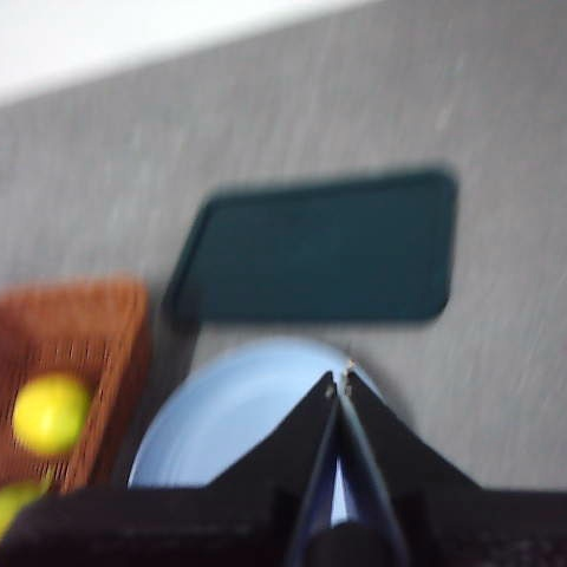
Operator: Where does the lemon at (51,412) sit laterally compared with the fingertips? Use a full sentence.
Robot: To line the gripper up with the lemon at (51,412), it needs to move 226 mm to the left.
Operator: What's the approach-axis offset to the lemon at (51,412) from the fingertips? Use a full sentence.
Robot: Along where the gripper points, the separation between its tips and the lemon at (51,412) is 250 mm.
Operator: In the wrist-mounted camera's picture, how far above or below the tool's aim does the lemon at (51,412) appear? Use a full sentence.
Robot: Aligning the fingers with the lemon at (51,412), as seen in the wrist camera, takes a vertical move of 175 mm down.
